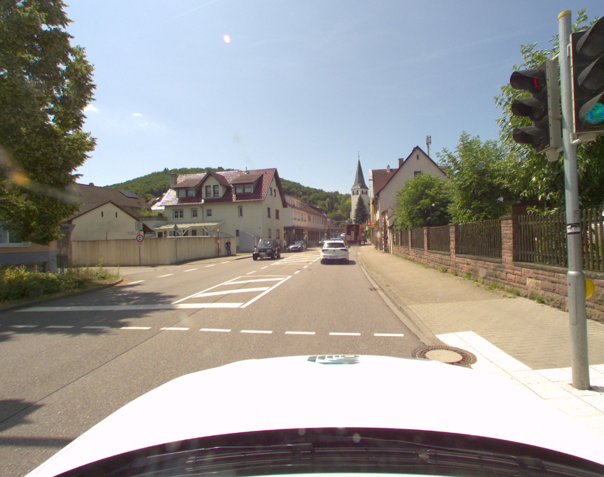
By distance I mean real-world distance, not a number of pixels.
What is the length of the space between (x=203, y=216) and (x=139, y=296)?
36.3m

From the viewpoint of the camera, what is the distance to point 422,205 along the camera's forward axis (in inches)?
697

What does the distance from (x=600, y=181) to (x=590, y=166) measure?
0.68 metres

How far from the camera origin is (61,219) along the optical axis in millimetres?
12299

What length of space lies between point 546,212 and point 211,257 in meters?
27.7

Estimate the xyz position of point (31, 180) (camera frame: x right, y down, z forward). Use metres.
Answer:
(-8.22, -1.77, 10.49)

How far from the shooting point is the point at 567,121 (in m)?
2.71

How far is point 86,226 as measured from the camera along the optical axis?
28.5m

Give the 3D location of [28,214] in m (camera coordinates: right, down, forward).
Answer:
(-10.29, -0.89, 13.01)

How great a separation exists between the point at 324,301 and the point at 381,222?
29.6 m

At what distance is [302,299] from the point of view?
814 centimetres

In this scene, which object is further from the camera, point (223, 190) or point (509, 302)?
point (223, 190)

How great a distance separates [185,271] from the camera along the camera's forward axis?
61.4 ft

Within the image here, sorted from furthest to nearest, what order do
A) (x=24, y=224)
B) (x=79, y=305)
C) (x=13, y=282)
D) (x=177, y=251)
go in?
(x=177, y=251) → (x=24, y=224) → (x=13, y=282) → (x=79, y=305)

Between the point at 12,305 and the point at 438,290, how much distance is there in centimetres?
1052

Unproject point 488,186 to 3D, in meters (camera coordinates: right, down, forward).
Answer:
(6.23, -1.71, 10.05)

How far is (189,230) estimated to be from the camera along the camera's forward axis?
147 ft

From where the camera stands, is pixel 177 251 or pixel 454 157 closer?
pixel 454 157

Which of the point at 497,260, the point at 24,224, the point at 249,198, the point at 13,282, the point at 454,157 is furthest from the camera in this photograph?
the point at 249,198

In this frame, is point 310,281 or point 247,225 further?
point 247,225

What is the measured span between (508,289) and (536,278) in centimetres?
98

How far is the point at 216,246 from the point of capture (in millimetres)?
31381

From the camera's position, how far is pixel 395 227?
23732 millimetres
